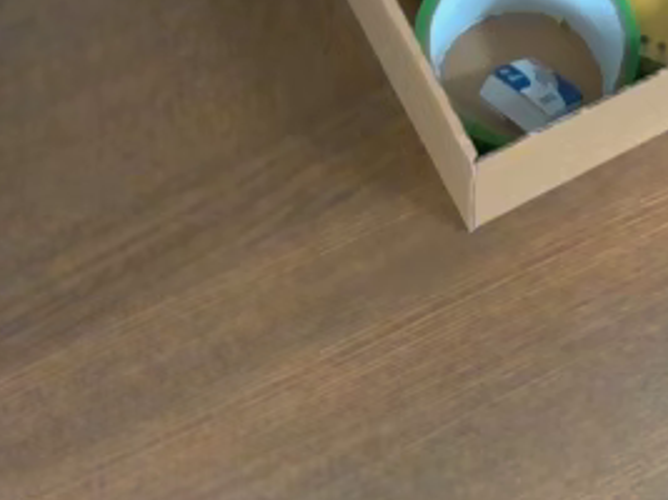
In three-dimensional space, how far apart are the spot at pixel (564,213) and the spot at pixel (143,141) (centimetres)? Leave out the unit.
19.2

How far is the spot at pixel (276,388) from where the picture was taken (centimetres)? Leave out the unit.
35.9

Looking at this photo, what's the depth of the spot at pixel (406,203) (centimetres)? Leave out the unit.
36.3

I'd like the distance from the camera to the spot at pixel (43,468). Measure in centimetres. Leave out the unit.
36.9

If you measured straight from the spot at pixel (43,468) to the spot at pixel (406,203) with a ruler, what would you get (centimetres)? Leave out the unit.
19.1

